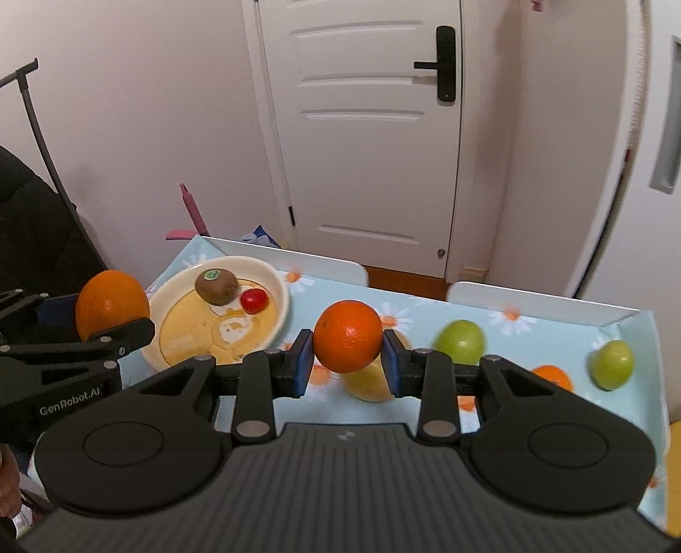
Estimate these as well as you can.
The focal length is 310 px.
Operator: Does the gap between the lens and the white door located at (366, 128) exceed 2.2 m? Yes or no?
Robot: no
Operator: Please report the distance between the lens and the daisy tablecloth located at (409, 332). No need to be exact.
Robot: 0.35 m
Operator: Is point (425, 188) nearer the camera than the plate located at (273, 281), or is it the reverse?
Robot: the plate located at (273, 281)
Operator: Give me the range from the camera to the brown kiwi located at (216, 285). No need to be exact.
Robot: 0.38 m
Operator: For this image, determine the depth of point (94, 377). No need to be exact.
Robot: 0.09 m
Operator: Quick one: depth of the red tomato located at (254, 300)? No need to be exact.
Robot: 0.37 m
Operator: For this photo, is point (91, 183) or point (115, 322) closer to the camera?
Robot: point (115, 322)
